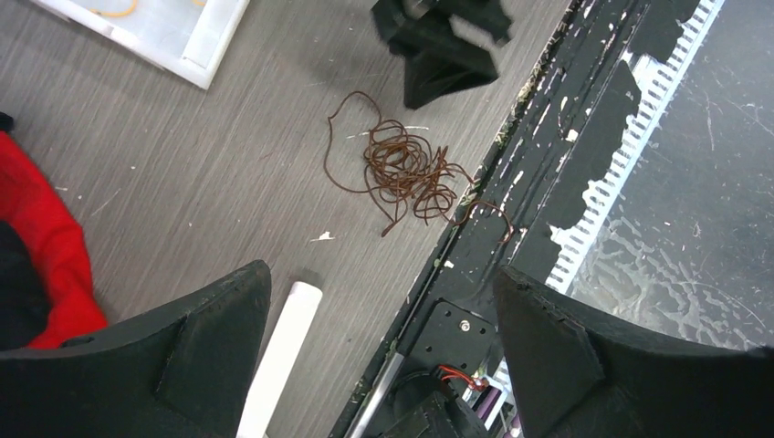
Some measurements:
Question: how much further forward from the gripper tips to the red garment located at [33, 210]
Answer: 14.8 cm

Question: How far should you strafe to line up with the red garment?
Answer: left 31.2 cm

